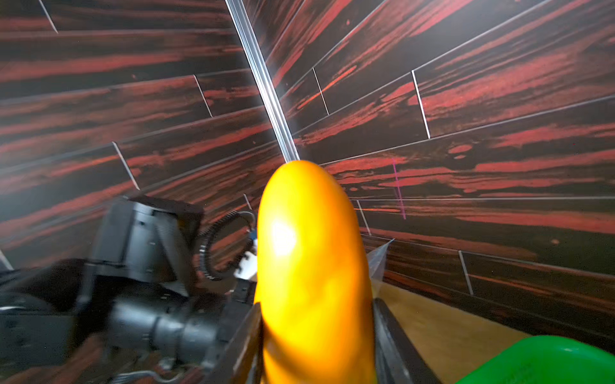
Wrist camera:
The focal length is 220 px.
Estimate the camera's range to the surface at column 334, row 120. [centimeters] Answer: 54.5
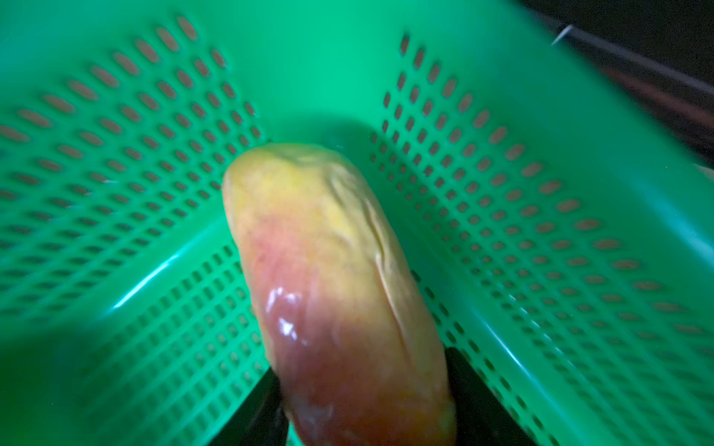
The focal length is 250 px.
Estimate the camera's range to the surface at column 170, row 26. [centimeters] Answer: 8.0
